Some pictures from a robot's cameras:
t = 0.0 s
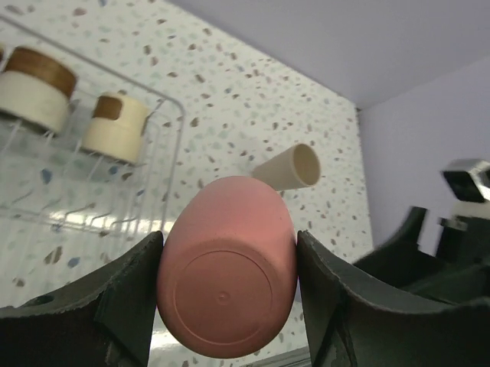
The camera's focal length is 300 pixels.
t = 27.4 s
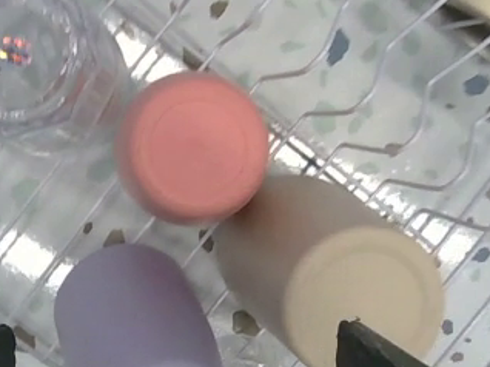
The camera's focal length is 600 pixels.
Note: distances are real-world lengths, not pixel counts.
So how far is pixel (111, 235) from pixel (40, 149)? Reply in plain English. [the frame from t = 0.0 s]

The distance from pixel (111, 235) to pixel (40, 149) is 15.3 cm.

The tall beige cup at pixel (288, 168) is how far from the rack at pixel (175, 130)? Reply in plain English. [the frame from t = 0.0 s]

Between the rack at pixel (175, 130) and the tall beige cup at pixel (288, 168), the distance is 22.1 cm.

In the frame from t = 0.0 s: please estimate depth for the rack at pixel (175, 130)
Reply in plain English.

Looking through the camera, the rack at pixel (175, 130) is about 55.2 cm away.

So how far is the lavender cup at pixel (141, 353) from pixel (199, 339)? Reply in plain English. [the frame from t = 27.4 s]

The 3D distance between the lavender cup at pixel (141, 353) and pixel (199, 339) comes to 2.8 cm.

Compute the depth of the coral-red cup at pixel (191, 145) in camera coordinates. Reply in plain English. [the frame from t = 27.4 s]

Measured from the camera, the coral-red cup at pixel (191, 145) is 22.8 cm away.

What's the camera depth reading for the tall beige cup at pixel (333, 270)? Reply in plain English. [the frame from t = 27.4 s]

The tall beige cup at pixel (333, 270) lies at roughly 21.3 cm from the camera.

